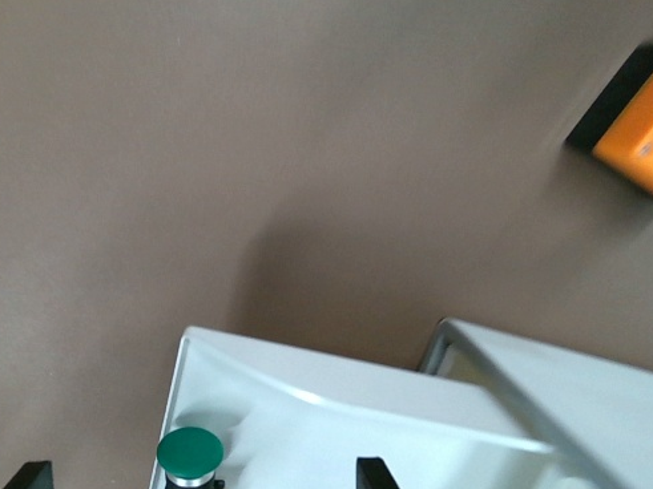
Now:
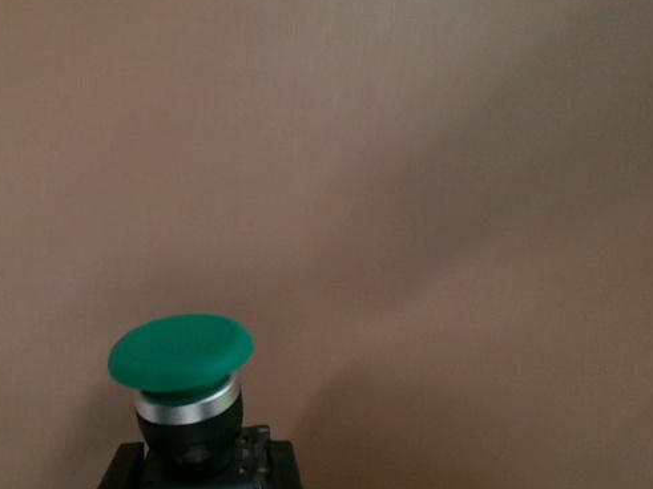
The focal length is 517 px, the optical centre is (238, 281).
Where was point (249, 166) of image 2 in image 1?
[142, 69]
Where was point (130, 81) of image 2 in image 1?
[23, 14]
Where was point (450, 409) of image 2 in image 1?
[356, 244]
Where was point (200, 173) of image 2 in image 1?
[102, 84]
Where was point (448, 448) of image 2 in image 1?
[362, 276]
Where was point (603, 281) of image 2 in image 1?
[460, 107]
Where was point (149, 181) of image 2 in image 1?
[62, 100]
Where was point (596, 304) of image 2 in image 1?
[459, 129]
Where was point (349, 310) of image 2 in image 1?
[254, 176]
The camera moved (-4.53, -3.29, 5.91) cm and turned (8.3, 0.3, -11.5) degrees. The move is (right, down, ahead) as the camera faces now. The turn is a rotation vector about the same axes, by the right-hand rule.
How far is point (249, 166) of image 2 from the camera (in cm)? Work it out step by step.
Same point in image 1: (142, 69)
Lens distortion: small
Corrected for the turn = (142, 69) rotated by (-8.3, -0.3, 11.5) degrees = (179, 137)
Shift in x = 179 − 249 = -70 px
Pixels from centre = 179 − 238 = -59 px
Depth = (focal length × move right − pixels from centre × move ahead) ÷ shift = (517 × (-4.53) − (-59) × 5.91) ÷ (-70) = (-2342.01 − (-348.69)) ÷ (-70) = -1993.32 ÷ (-70) = 28.5 cm
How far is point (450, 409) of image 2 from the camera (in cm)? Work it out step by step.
Same point in image 1: (356, 244)
Lens distortion: small
Corrected for the turn = (356, 244) rotated by (-8.3, -0.3, 11.5) degrees = (351, 343)
Shift in x = 351 − 450 = -99 px
Pixels from centre = 351 − 238 = 113 px
Depth = (focal length × move right − pixels from centre × move ahead) ÷ shift = (517 × (-4.53) − 113 × 5.91) ÷ (-99) = (-2342.01 − 667.83) ÷ (-99) = -3009.84 ÷ (-99) = 30.4 cm
